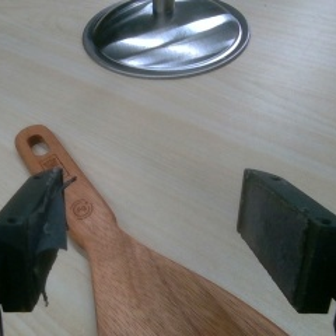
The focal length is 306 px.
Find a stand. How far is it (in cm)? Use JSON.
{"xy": [168, 35], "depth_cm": 26.1}
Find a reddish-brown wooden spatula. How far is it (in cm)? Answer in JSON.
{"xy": [108, 237], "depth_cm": 14.3}
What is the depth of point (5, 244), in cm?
6.6
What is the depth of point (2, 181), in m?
0.183
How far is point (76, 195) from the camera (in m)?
0.160
